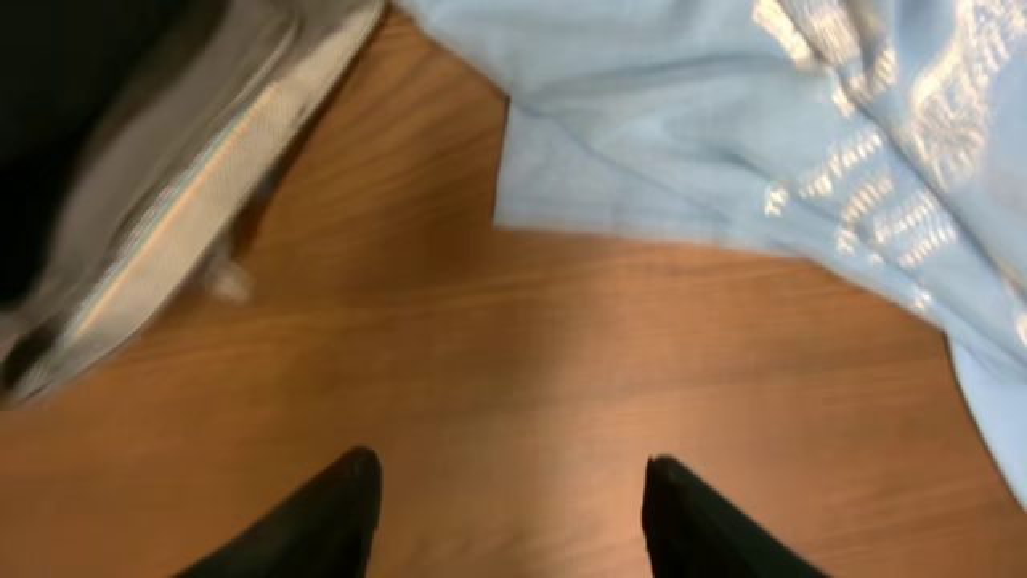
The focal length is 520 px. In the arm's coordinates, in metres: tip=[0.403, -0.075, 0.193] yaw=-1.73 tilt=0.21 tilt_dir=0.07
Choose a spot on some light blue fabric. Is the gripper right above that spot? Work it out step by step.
Light blue fabric: pixel (793, 127)
Going straight down, the gripper lands at: (532, 265)
Offset right in the picture: about 0.127 m
Offset up in the picture: about 0.072 m
Picture right, in the arm's axes = (cos(yaw), sin(yaw)) = (cos(-1.73), sin(-1.73)) = (-0.159, -0.987)
Picture up, in the arm's axes = (-sin(yaw), cos(yaw)) = (0.987, -0.159)
Move = offset right * picture right + offset up * picture up = 0.127 * (-0.159, -0.987) + 0.072 * (0.987, -0.159) = (0.051, -0.137) m
Target = tip + move = (0.403, -0.075) + (0.051, -0.137) = (0.454, -0.212) m
Distance to move = sqrt(0.051^2 + (-0.137)^2) = 0.146 m
Lined up (within 0.02 m)? 0.146 >= 0.02, so no
